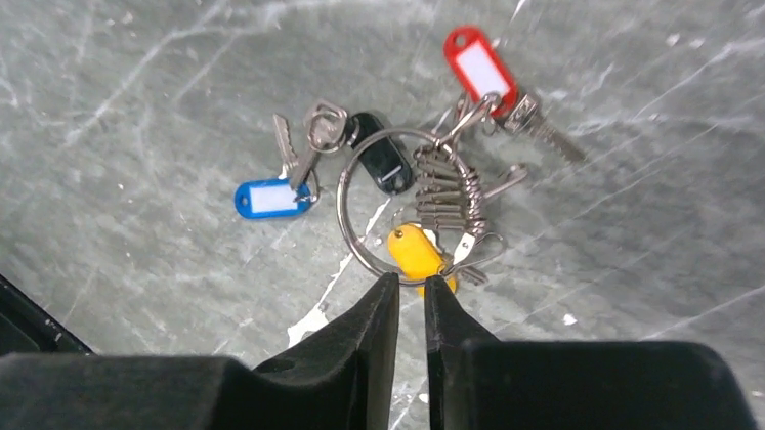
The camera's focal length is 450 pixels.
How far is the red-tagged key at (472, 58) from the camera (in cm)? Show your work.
True size: about 5.0 cm
Endpoints: (454, 29), (507, 112)
Apparent size = sqrt((507 - 454)^2 + (112 - 29)^2) = 98 px
Distance = focal length * true size / apparent size = 450 * 5.0 / 98 = 23.0 cm
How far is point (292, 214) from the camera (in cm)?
25.3
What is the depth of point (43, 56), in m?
0.28
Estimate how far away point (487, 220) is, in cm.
23.6
